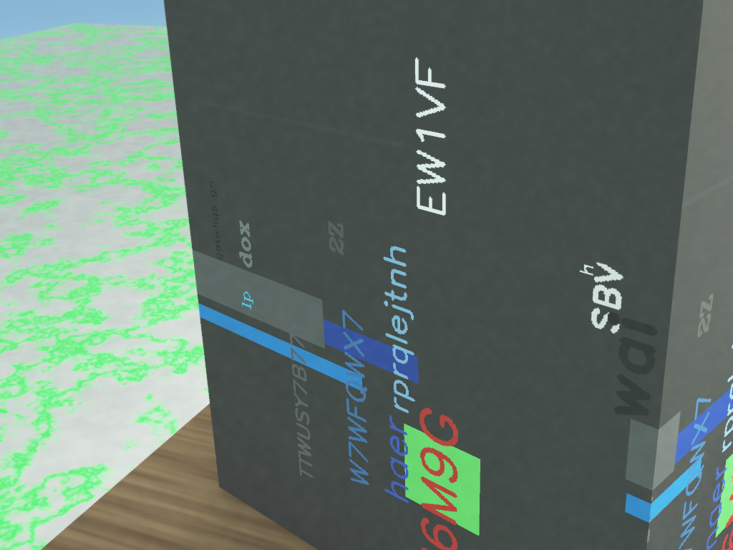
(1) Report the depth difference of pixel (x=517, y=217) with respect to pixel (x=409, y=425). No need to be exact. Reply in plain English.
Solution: That's about -5 cm.
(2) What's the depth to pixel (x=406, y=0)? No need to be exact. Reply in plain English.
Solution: 21 cm or so.
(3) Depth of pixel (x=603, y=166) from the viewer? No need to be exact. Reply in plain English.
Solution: Looks like 19 cm.
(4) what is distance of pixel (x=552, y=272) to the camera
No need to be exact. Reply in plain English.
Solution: 21 cm from the camera.
